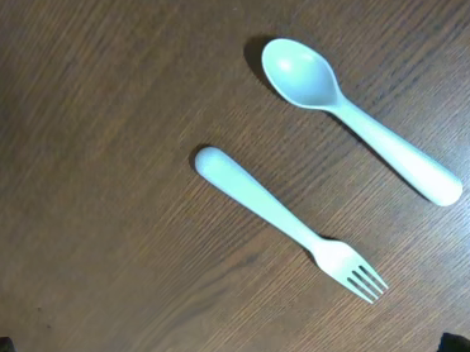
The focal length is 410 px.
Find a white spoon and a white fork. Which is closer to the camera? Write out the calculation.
White spoon: pixel (298, 70), depth ≈ 25.7 cm
White fork: pixel (337, 257), depth ≈ 29.2 cm
Comparison: 25.7 < 29.2
Closer: white spoon
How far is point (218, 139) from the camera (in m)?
0.283
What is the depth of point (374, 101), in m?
0.266
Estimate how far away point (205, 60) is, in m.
0.269
